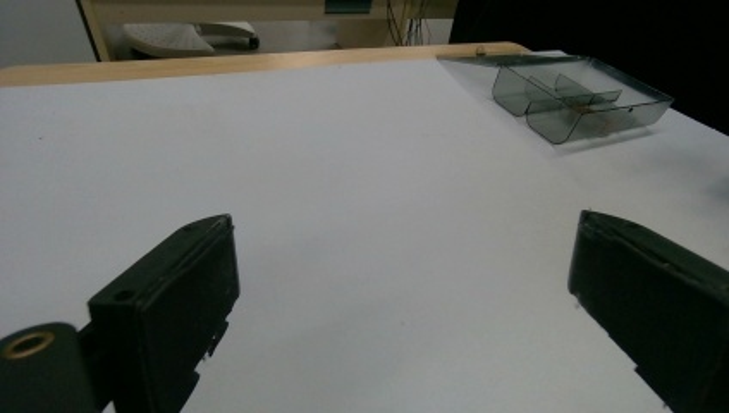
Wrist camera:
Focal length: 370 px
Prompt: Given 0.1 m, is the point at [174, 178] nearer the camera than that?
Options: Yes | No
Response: No

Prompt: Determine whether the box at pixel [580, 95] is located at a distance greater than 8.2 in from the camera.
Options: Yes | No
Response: Yes

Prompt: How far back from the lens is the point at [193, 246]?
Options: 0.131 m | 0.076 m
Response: 0.076 m

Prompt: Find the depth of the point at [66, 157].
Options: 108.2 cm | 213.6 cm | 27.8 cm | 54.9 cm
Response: 27.8 cm

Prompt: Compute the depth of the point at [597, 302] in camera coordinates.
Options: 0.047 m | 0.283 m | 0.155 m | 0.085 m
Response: 0.085 m

